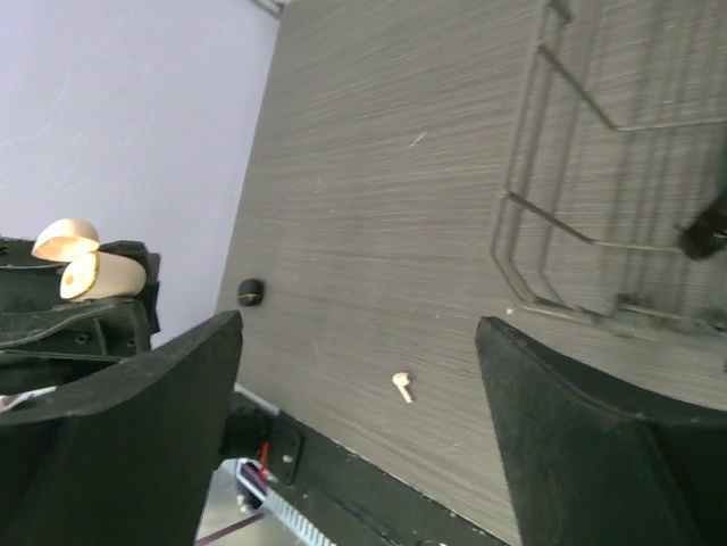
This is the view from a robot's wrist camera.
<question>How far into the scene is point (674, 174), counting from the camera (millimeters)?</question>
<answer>325 mm</answer>
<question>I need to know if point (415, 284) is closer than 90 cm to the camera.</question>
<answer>yes</answer>
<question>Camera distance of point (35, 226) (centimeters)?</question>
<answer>68.5 cm</answer>
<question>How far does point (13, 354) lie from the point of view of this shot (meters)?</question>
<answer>0.273 m</answer>
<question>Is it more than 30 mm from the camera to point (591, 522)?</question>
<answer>yes</answer>
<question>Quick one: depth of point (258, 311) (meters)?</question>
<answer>0.707 m</answer>
